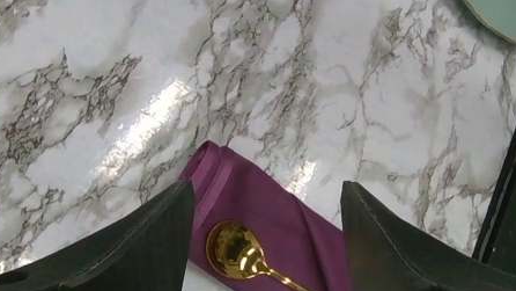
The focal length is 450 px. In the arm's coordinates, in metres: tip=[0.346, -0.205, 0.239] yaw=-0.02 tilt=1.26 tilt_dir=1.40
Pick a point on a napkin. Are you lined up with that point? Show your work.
Napkin: pixel (304, 247)
Where the gripper would land, going straight down: (152, 251)
Offset right in the picture ~ 0.121 m
Offset up in the picture ~ 0.006 m
Picture right, in the arm's axes = (cos(yaw), sin(yaw)) = (cos(-0.02), sin(-0.02)) = (1.000, -0.020)
Picture up, in the arm's axes = (-sin(yaw), cos(yaw)) = (0.020, 1.000)
Move = offset right * picture right + offset up * picture up = 0.121 * (1.000, -0.020) + 0.006 * (0.020, 1.000) = (0.121, 0.004) m
Goal = tip + move = (0.346, -0.205) + (0.121, 0.004) = (0.467, -0.201) m
Distance to move = sqrt(0.121**2 + 0.004**2) = 0.121 m
Lined up (within 0.02 m)? 0.121 >= 0.02, so no
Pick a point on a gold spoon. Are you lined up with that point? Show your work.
Gold spoon: pixel (235, 253)
Where the gripper would land, going straight down: (152, 251)
Offset right in the picture ~ 0.056 m
Offset up in the picture ~ -0.002 m
Picture right, in the arm's axes = (cos(yaw), sin(yaw)) = (cos(-0.02), sin(-0.02)) = (1.000, -0.020)
Picture up, in the arm's axes = (-sin(yaw), cos(yaw)) = (0.020, 1.000)
Move = offset right * picture right + offset up * picture up = 0.056 * (1.000, -0.020) + (-0.002) * (0.020, 1.000) = (0.056, -0.003) m
Goal = tip + move = (0.346, -0.205) + (0.056, -0.003) = (0.402, -0.208) m
Distance to move = sqrt(0.056**2 + (-0.003)**2) = 0.056 m
Lined up (within 0.02 m)? 0.056 >= 0.02, so no
